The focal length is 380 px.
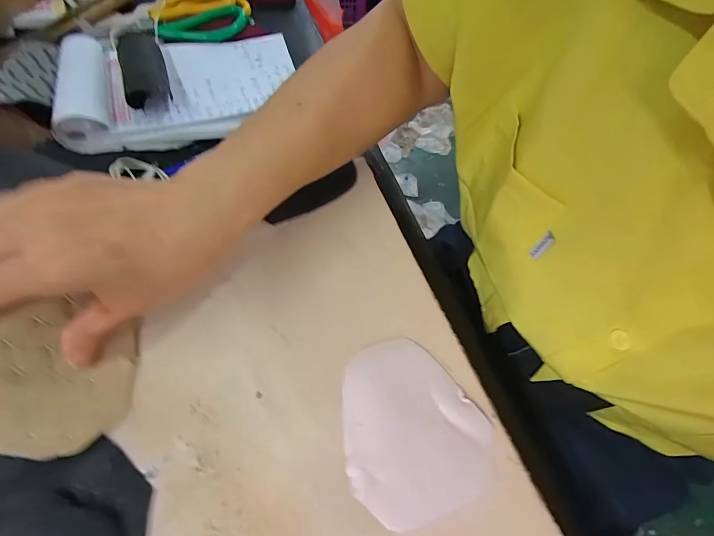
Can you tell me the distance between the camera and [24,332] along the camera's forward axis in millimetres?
223

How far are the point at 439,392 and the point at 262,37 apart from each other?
44.7cm

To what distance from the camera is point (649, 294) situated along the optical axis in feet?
0.660

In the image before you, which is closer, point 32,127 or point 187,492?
point 187,492

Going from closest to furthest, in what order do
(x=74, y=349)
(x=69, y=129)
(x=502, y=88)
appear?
(x=74, y=349) → (x=502, y=88) → (x=69, y=129)

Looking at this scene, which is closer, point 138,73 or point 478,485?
point 478,485

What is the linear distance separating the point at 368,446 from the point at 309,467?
0.037 metres

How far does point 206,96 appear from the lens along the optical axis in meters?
0.396

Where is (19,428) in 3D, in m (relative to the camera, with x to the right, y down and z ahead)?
(-0.187, 0.089, 0.213)

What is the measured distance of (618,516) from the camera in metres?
0.310

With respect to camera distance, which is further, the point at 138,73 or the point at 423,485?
the point at 138,73

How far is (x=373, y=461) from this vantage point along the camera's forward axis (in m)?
0.217

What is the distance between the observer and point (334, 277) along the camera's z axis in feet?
0.925

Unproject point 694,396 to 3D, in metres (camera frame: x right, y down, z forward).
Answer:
(0.182, 0.069, 0.196)

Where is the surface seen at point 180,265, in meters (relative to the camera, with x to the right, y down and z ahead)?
(-0.097, -0.001, 0.212)

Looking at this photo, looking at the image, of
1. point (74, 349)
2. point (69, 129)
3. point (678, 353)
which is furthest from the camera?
point (69, 129)

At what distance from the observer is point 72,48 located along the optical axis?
0.403 meters

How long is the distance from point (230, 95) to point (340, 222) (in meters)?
0.211

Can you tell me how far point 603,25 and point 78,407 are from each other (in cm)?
34.7

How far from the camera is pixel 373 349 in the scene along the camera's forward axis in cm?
25.2

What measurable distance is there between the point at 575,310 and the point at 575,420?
0.481 ft

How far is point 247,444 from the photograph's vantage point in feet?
0.736
